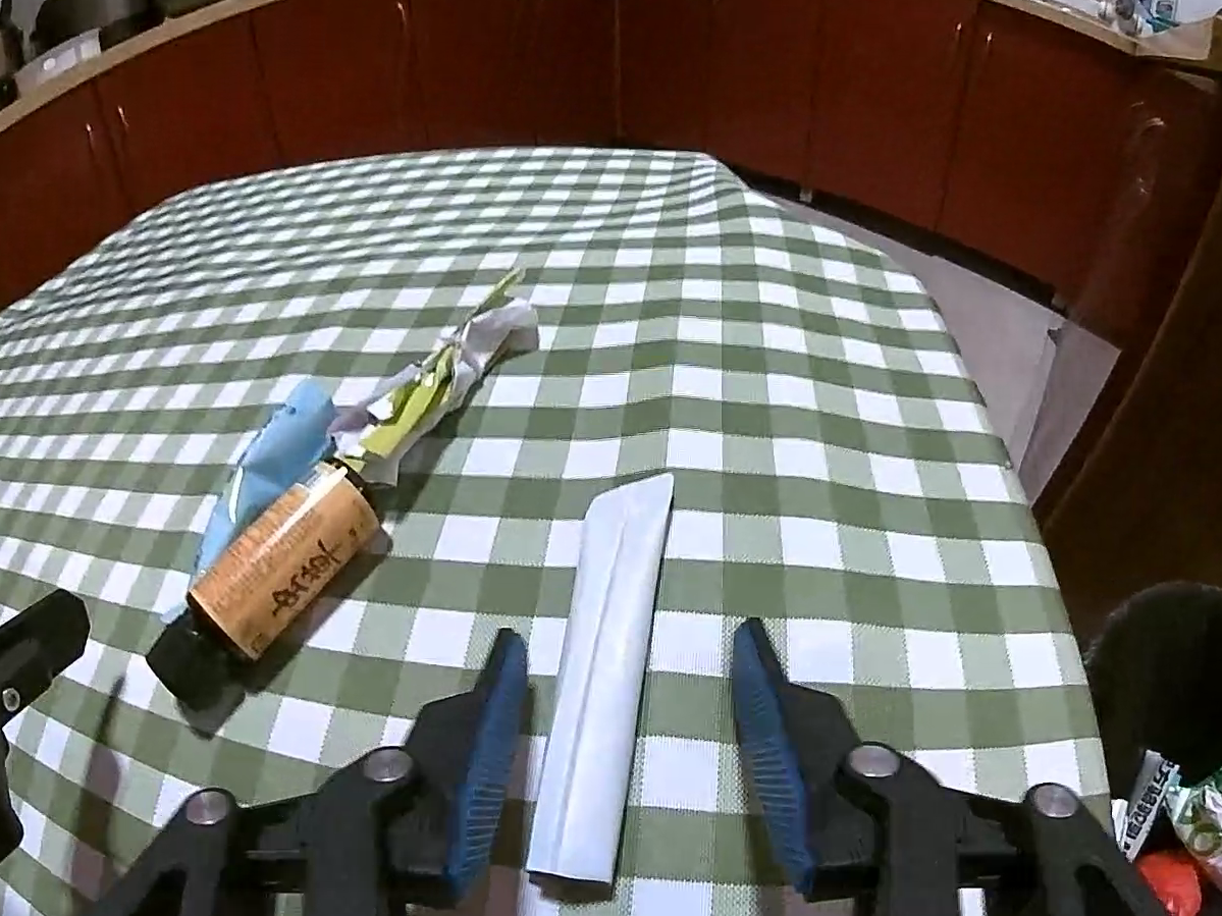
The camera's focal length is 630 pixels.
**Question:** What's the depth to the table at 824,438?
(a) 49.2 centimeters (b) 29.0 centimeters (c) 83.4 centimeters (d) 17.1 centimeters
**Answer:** d

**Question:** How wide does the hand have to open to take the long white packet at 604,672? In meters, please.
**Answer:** 0.017 meters

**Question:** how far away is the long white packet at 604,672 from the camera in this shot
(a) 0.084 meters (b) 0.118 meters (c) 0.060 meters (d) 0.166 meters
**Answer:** b

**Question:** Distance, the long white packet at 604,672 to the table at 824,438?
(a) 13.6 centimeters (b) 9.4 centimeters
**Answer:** b

